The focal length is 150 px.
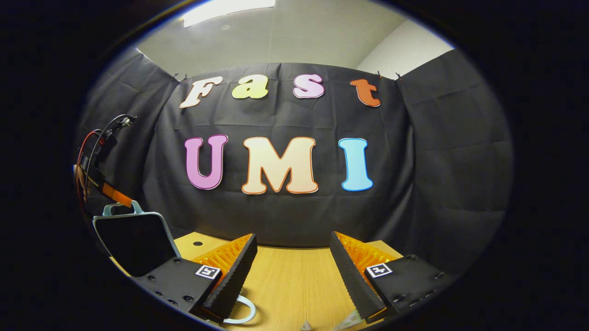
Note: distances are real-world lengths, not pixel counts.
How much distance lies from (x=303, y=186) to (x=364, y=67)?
237.0 cm

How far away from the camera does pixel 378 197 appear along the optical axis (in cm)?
69.3

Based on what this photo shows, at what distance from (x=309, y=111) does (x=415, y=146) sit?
758 mm

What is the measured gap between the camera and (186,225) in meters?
0.645

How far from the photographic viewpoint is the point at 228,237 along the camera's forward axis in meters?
0.652

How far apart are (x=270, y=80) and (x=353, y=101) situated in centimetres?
54.8

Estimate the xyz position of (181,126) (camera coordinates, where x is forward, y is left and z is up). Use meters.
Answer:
(0.701, 0.724, 0.314)

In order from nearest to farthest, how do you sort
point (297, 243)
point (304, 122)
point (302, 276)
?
1. point (302, 276)
2. point (297, 243)
3. point (304, 122)

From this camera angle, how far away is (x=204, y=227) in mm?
650

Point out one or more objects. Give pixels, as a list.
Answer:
- lid (131, 243)

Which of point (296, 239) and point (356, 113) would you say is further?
point (356, 113)

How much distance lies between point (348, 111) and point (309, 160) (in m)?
0.420

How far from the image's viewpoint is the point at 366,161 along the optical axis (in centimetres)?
71.7

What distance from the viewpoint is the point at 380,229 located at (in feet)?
2.321

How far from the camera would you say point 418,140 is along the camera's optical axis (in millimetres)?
715

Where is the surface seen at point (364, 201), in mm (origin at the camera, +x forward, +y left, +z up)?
(686, -363, -187)

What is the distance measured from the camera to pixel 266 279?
1.248 ft
